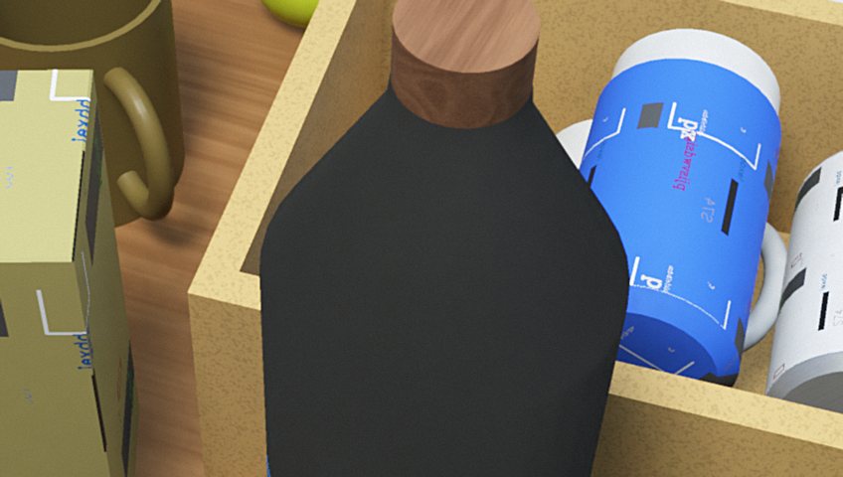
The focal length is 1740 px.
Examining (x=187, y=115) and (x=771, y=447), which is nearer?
(x=771, y=447)

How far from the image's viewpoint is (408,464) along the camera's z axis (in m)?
0.400

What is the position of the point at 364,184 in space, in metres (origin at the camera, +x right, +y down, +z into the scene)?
(-0.012, -0.012, 0.374)

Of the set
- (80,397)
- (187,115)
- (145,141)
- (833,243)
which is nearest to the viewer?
(80,397)

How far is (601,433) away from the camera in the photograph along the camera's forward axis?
546 mm

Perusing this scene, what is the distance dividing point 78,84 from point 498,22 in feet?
0.673

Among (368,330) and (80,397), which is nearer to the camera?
(368,330)

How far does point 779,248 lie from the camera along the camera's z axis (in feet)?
2.146

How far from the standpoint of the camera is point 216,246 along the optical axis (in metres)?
0.559

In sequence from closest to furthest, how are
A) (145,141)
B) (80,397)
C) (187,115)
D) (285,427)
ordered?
1. (285,427)
2. (80,397)
3. (145,141)
4. (187,115)

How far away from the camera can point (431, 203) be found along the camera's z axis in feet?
1.201

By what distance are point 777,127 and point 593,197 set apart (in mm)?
223

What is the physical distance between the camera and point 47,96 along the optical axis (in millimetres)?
517

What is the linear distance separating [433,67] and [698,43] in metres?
0.285

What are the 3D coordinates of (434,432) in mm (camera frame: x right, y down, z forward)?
(3, 43, 388)

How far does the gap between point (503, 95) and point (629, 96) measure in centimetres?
25.5

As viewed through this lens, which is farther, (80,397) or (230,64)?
(230,64)

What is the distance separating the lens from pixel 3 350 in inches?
19.96

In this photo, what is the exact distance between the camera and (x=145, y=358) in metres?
0.677

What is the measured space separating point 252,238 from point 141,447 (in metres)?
0.128

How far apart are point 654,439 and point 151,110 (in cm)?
23.0

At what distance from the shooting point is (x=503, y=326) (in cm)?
37.8

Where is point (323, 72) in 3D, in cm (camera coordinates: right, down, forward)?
(-3.4, -5.9, 61.3)
